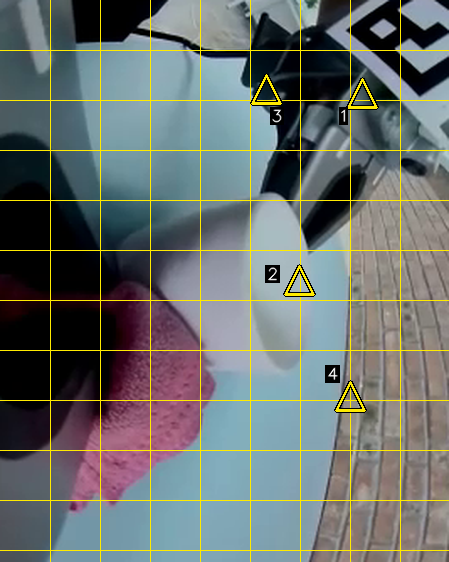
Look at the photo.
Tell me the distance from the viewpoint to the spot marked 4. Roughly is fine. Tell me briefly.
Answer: The camera is 61 cm from the spot marked 4.
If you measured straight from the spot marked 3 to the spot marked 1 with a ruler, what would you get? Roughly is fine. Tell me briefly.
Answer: Approximately 7 cm.
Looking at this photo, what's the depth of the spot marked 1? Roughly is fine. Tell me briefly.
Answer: Roughly 10 cm from the viewpoint.
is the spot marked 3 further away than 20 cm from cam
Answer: no
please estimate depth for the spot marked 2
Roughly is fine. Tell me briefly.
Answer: 13 cm, roughly.
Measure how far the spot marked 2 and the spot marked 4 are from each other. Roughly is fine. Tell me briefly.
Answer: It's about 65 cm.
